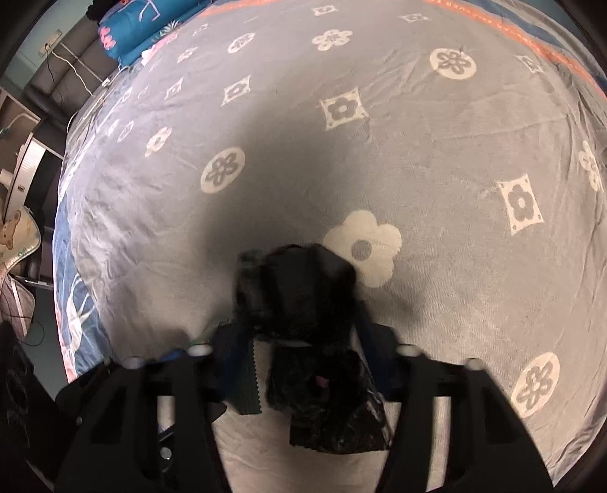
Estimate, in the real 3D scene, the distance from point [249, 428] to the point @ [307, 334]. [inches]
~3.8 in
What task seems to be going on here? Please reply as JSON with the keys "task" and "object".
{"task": "picking up or handling an item over a bed", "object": "crumpled black plastic bag"}
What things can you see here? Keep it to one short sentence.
A black gripper, a crumpled black plastic bag, a grey patterned bedsheet, and a rolled or folded blue cloth at the far edge.
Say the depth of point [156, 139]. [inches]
~9.3 in
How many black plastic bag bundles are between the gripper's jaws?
Just one
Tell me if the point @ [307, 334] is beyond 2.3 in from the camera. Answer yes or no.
yes
